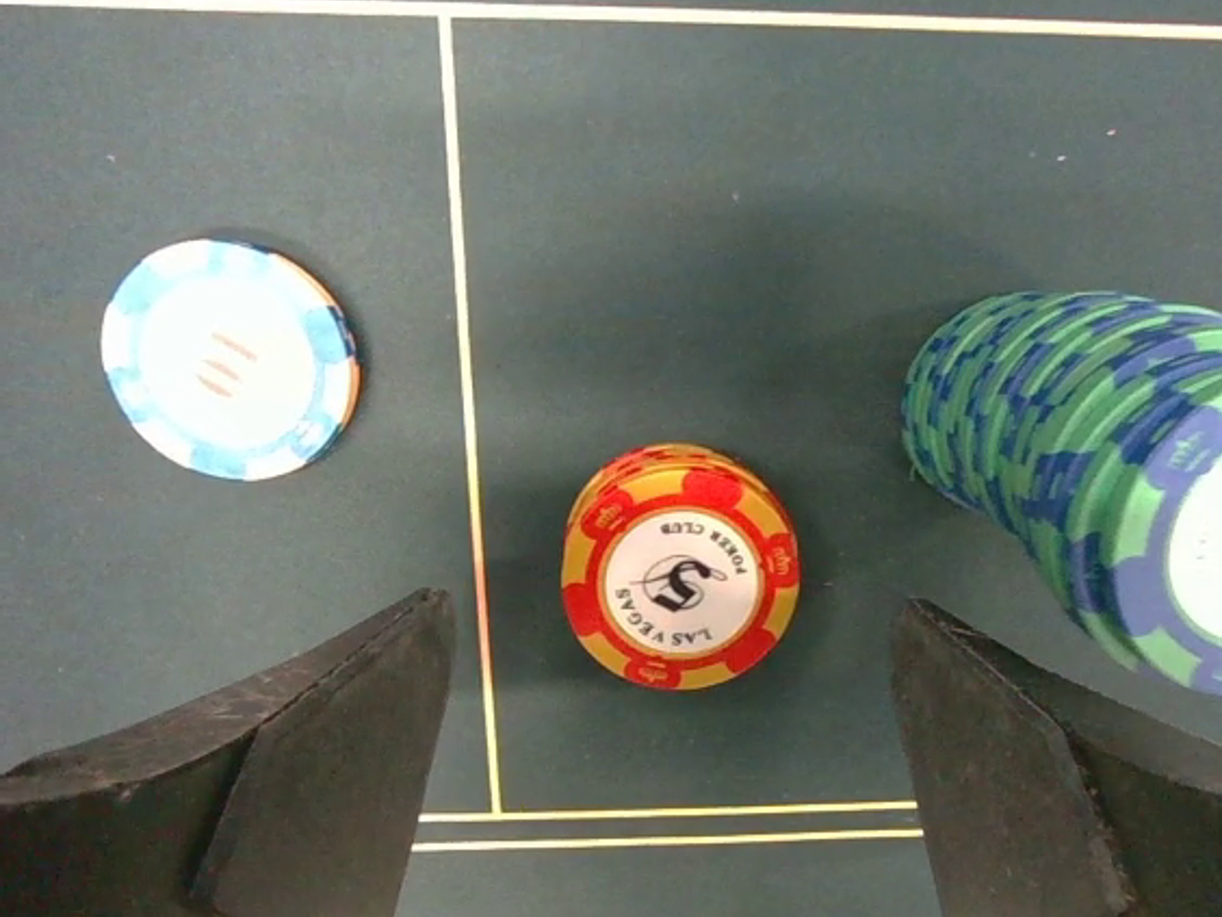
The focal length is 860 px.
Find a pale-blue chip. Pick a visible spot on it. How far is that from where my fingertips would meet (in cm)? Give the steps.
Where the fingertips would meet: at (672, 614), depth ≈ 14.9 cm
Pale-blue chip: at (228, 358), depth ≈ 14.1 cm
Forward = object depth − fingertip depth = 14.1 − 14.9 = -0.8 cm
Right of the fingertips ≈ -7.3 cm
Down from the fingertips ≈ -4.3 cm
Distance = √(forward² + right² + down²) = √((-0.8)² + (-7.3)² + (-4.3)²) = 8.5 cm
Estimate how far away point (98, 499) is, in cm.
15.3
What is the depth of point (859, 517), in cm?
16.3
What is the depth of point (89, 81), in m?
0.13
